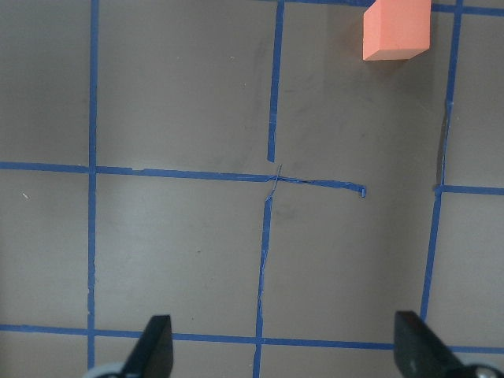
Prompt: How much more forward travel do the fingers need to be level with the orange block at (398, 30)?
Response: 29.2 cm

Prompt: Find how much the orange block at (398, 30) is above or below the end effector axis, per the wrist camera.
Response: 21.6 cm up

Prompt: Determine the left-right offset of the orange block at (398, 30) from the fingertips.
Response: 15.4 cm to the right

